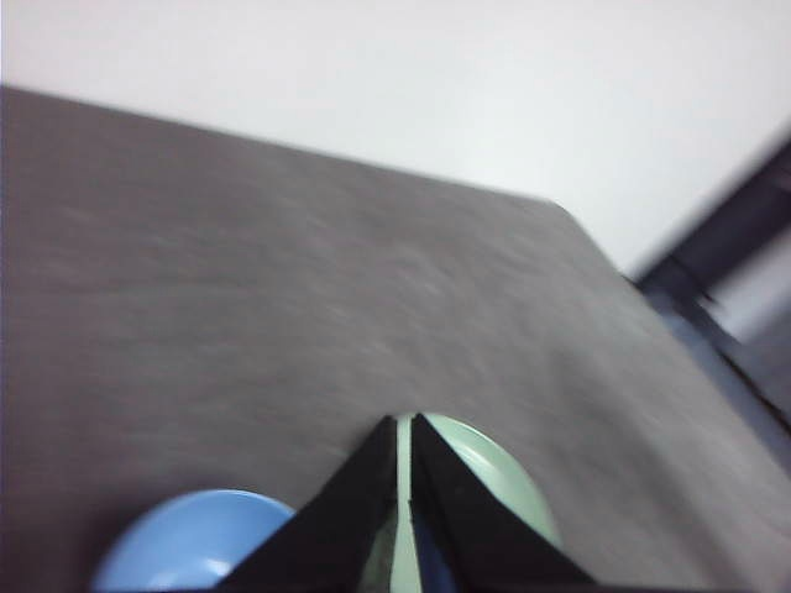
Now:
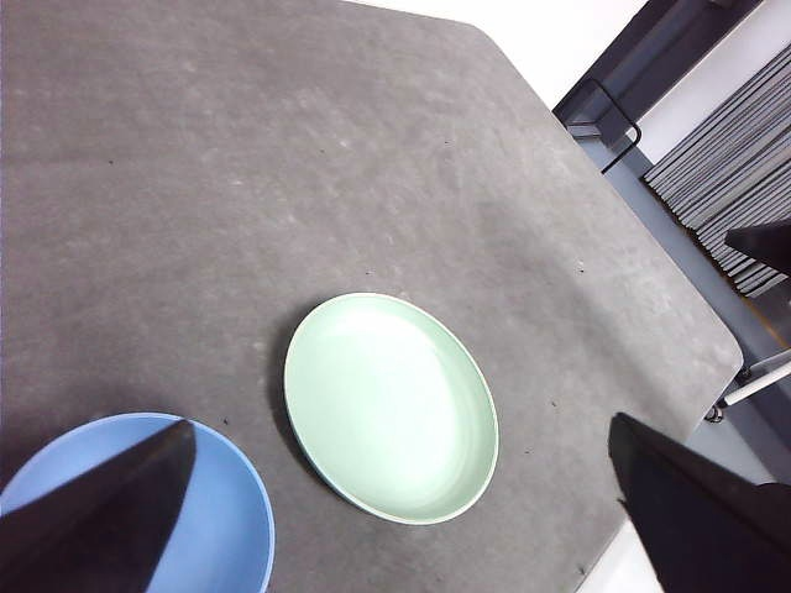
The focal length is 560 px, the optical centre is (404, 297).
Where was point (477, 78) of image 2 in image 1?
[556, 244]
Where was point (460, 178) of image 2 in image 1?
[534, 328]
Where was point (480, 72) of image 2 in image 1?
[558, 240]
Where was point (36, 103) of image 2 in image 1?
[198, 238]
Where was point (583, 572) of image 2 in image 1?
out of view
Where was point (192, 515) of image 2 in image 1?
out of view
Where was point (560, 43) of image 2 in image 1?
[637, 220]
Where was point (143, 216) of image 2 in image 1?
[263, 332]
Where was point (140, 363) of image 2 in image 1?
[242, 451]
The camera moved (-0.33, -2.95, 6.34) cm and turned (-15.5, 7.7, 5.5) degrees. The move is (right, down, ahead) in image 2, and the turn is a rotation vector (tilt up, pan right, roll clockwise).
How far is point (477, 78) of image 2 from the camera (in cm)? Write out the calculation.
In image 1: (556, 244)
Lens distortion: small
Without the rotation = (556, 244) rotated by (15.5, -7.7, -5.5) degrees = (471, 75)
Disparity in x = 471 - 477 = -6 px, too small to triangulate
Estimated depth ~ 97.1 cm
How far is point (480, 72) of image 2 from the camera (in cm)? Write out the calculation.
In image 1: (558, 240)
Lens distortion: small
Without the rotation = (558, 240) rotated by (15.5, -7.7, -5.5) degrees = (473, 71)
Disparity in x = 473 - 480 = -7 px, too small to triangulate
Estimated depth ~ 99.6 cm
